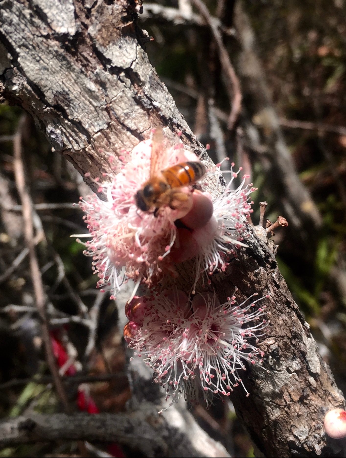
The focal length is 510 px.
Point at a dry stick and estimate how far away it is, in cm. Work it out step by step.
Pixel: (34, 259)
Opposite edges: (20, 120), (66, 411)
Span in the image = sqrt((66 - 20)**2 + (411 - 120)**2) = 295 px
True span ~ 9.9 cm
Depth = focal length * true span / span in the image = 510 * 9.9 / 295 = 17.1 cm
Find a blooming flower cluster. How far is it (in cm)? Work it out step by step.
Pixel: (155, 257)
Opposite edges: (134, 149), (217, 394)
Span in the image = sqrt((217 - 134)**2 + (394 - 149)**2) = 259 px
True span ~ 4.9 cm
Depth = focal length * true span / span in the image = 510 * 4.9 / 259 = 9.6 cm
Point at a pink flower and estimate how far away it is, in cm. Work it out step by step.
Pixel: (130, 225)
Opposite edges: (118, 288), (148, 141)
Span in the image = sqrt((148 - 118)**2 + (288 - 141)**2) = 150 px
True span ~ 2.7 cm
Depth = focal length * true span / span in the image = 510 * 2.7 / 150 = 9.2 cm
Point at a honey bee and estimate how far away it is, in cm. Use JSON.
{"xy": [167, 182], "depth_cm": 8.6}
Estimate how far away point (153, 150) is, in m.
0.087
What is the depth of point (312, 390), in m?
0.105
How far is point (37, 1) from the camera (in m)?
0.084
